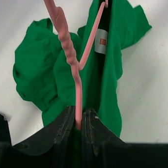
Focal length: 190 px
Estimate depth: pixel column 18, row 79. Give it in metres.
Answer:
0.423 metres
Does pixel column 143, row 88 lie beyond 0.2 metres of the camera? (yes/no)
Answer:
yes
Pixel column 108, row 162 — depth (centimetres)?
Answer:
3.3 centimetres
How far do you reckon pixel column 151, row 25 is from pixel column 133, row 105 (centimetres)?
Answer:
19.0 centimetres
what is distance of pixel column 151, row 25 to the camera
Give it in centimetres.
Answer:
44.2 centimetres
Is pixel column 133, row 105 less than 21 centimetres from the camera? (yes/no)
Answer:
no
